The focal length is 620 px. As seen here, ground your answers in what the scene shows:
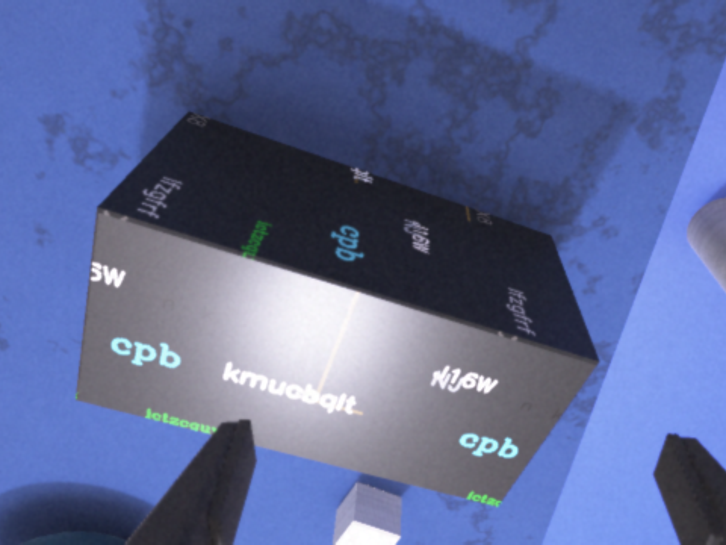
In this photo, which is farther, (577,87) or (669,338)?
(669,338)

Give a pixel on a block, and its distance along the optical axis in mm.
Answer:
(368, 518), 277 mm

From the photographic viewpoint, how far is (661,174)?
0.20 meters

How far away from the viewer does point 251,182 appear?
17.6 centimetres

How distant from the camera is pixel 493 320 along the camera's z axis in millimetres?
158

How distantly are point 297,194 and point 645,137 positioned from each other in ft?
0.37

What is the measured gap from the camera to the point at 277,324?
0.16 meters

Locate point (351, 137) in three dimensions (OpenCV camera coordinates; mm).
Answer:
(-4, -44, 202)

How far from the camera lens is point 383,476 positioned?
0.18 m

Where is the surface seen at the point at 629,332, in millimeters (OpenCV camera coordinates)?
(105, 24, 239)

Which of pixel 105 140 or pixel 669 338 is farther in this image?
pixel 669 338

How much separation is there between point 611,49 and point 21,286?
22.3cm

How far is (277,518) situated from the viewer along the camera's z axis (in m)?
0.31

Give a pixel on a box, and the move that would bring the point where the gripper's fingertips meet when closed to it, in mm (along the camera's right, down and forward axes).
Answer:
(328, 314), offset (-26, -23, 35)

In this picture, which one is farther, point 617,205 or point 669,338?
point 669,338

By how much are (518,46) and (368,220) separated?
0.07 meters

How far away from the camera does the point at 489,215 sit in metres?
0.21

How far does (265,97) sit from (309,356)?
0.280ft

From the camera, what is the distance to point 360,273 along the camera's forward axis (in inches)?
6.14
